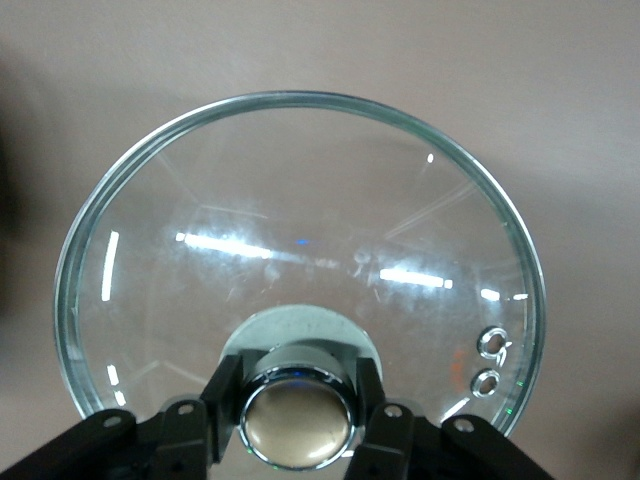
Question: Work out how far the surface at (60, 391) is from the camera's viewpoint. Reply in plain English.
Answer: The z-distance from the camera to the surface at (60, 391) is 0.462 meters.

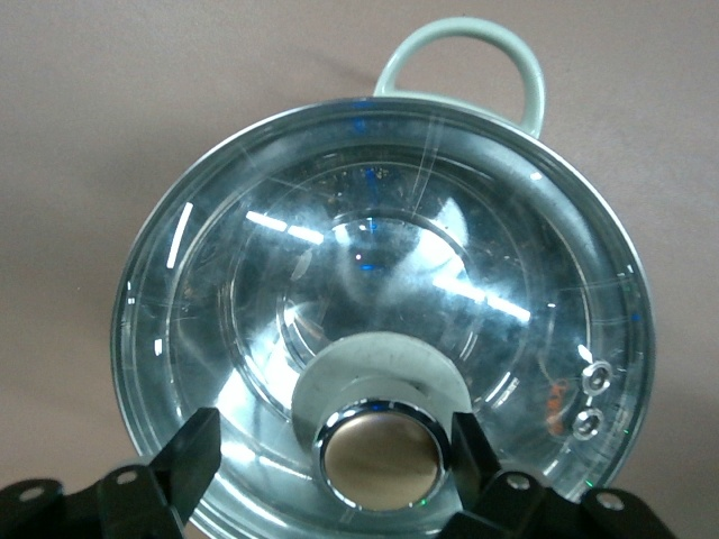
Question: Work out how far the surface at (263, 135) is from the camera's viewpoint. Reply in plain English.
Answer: The z-distance from the camera to the surface at (263, 135) is 0.168 meters.

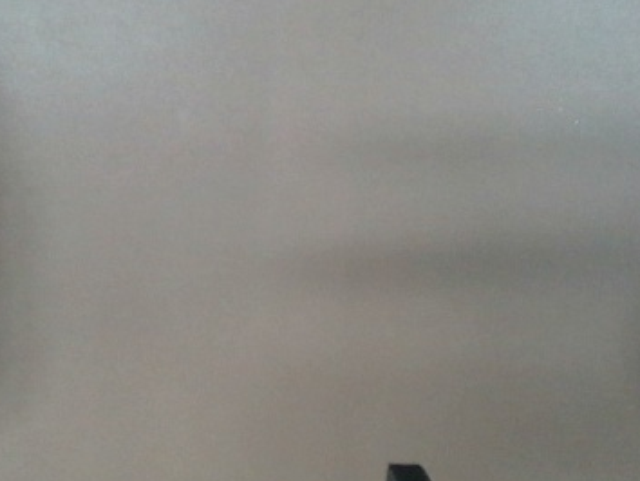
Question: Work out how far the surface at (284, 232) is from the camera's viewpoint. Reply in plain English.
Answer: The z-distance from the camera to the surface at (284, 232) is 0.606 meters.

